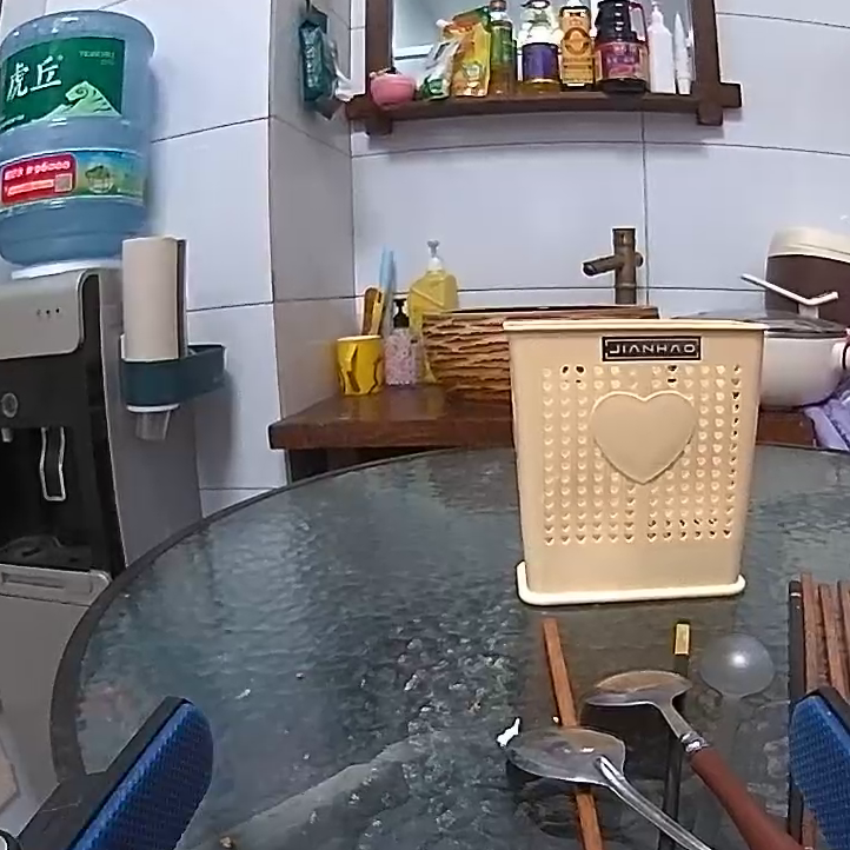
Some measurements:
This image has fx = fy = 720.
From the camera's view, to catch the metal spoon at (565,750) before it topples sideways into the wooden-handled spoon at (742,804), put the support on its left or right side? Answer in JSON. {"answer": "right"}
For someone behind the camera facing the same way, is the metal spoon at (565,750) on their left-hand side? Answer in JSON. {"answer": "no"}
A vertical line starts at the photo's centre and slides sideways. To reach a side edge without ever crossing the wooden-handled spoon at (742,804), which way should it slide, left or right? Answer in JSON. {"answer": "left"}
